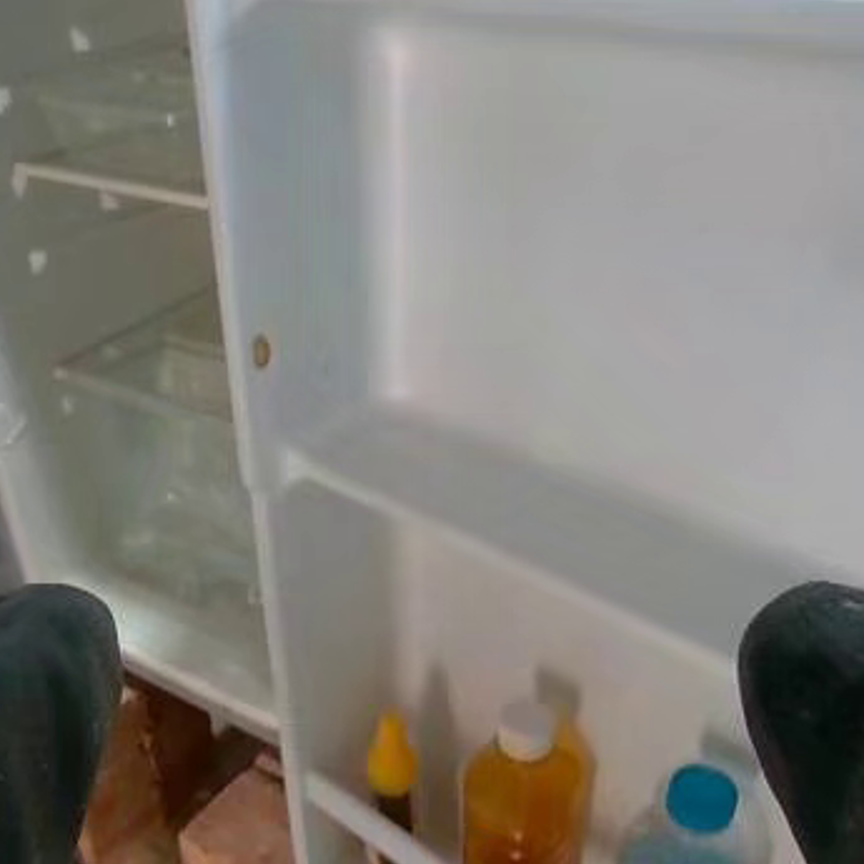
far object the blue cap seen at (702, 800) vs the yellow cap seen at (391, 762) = The yellow cap.
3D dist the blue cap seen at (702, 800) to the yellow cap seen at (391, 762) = 19.2 cm.
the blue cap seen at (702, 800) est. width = 2.9 cm.
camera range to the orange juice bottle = 52.6 cm.
